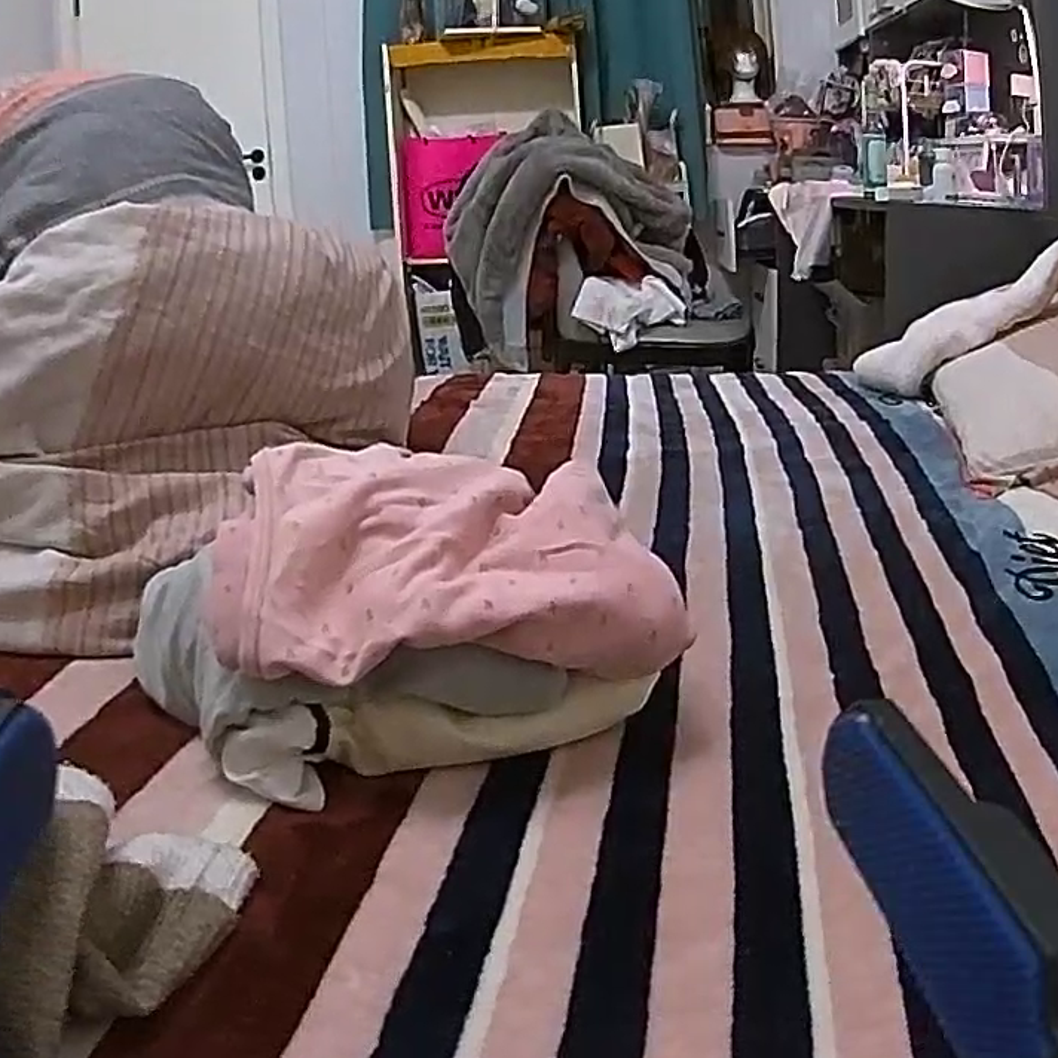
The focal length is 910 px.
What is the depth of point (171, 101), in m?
0.879
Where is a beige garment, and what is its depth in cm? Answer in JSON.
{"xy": [376, 736], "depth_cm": 48.5}
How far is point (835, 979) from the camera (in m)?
0.312
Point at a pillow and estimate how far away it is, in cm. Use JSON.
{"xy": [1029, 400], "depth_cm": 88.8}
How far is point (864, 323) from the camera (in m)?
2.126
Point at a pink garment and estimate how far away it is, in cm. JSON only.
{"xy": [352, 555], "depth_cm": 49.6}
